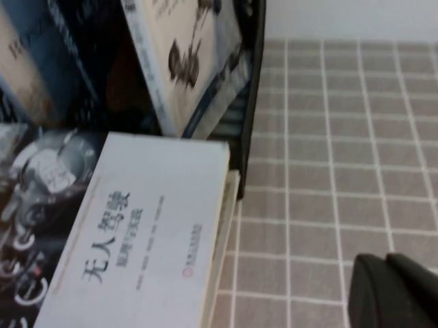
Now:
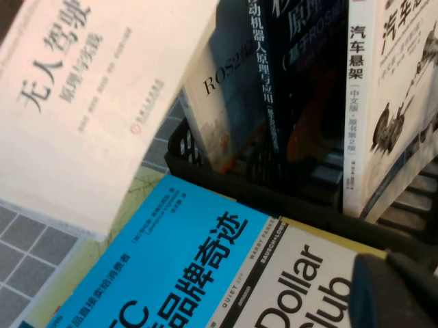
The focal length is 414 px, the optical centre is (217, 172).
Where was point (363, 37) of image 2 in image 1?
out of view
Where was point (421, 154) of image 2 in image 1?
[225, 92]
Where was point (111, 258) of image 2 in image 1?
out of view
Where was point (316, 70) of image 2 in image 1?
[116, 23]
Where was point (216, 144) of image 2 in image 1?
[38, 108]
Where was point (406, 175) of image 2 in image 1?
[216, 109]
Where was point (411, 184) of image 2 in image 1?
[223, 117]
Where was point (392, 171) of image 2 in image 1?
[201, 106]
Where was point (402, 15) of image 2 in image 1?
out of view
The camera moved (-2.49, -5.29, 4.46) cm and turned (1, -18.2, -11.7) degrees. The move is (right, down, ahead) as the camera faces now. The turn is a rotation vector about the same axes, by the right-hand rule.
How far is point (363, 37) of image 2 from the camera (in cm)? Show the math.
Match in image 1: out of view, so can't triangulate
Depth ≈ 23.3 cm
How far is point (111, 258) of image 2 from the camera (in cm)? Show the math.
Match in image 1: out of view, so can't triangulate
Depth ≈ 34.6 cm
